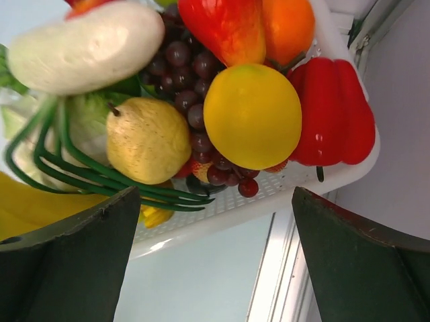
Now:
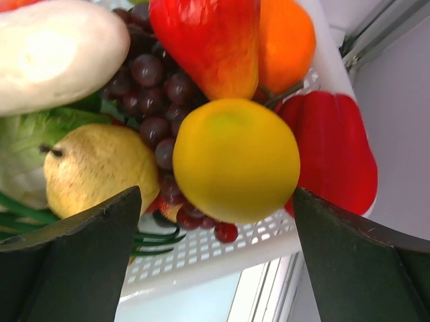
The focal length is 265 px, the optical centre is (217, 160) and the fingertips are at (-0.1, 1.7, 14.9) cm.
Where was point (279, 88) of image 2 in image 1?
[286, 59]
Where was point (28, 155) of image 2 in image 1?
[91, 126]
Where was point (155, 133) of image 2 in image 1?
[187, 103]
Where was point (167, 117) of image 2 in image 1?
[196, 90]
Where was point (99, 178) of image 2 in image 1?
[146, 132]
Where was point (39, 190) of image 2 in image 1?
[99, 154]
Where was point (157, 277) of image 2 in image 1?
[192, 224]
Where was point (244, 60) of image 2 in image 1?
[252, 31]
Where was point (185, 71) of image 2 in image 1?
[207, 48]
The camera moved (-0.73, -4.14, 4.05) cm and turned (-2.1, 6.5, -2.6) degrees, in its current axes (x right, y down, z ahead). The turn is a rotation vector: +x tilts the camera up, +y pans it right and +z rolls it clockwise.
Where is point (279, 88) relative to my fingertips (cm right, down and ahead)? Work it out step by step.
Same point in image 1: (286, 59)
Lens distortion: small
Corrected for the turn = (286, 59) rotated by (2.1, -6.5, 2.6) degrees = (260, 53)
Disparity in y = 53 - 88 = -35 px
Pixels from centre = 53 - 160 = -107 px
Depth = (focal length * move down - pixels from centre * move ahead) / disparity = (265 * (-4.14) - (-107) * 4.05) / (-35) = (-1097.1 - (-433.35)) / (-35) = -663.75 / (-35) = 19.0 cm
Right of the camera = (x - centre x) * depth / focal length = (279 - 217) * 19.0 / 265 = 4.4 cm
Down from the camera = (y - centre y) * depth / focal length = (88 - 160) * 19.0 / 265 = -5.2 cm
From the fingertips = (right, down, depth) - fingertips = (4.4, -5.2, 19.0) - (-0.1, 1.7, 14.9) = (4.5, -6.9, 4.1) cm
Between the fingers? no
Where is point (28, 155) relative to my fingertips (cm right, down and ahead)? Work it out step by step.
Same point in image 1: (91, 126)
Lens distortion: small
Corrected for the turn = (91, 126) rotated by (2.1, -6.5, 2.6) degrees = (53, 107)
Disparity in y = 107 - 155 = -48 px
Pixels from centre = 107 - 160 = -53 px
Depth = (focal length * move down - pixels from centre * move ahead) / disparity = (265 * (-4.14) - (-53) * 4.05) / (-48) = (-1097.1 - (-214.65)) / (-48) = -882.45 / (-48) = 18.4 cm
Right of the camera = (x - centre x) * depth / focal length = (28 - 217) * 18.4 / 265 = -13.1 cm
Down from the camera = (y - centre y) * depth / focal length = (155 - 160) * 18.4 / 265 = -0.3 cm
From the fingertips = (right, down, depth) - fingertips = (-13.1, -0.3, 18.4) - (-0.1, 1.7, 14.9) = (-13.0, -2.0, 3.5) cm
Between the fingers? no
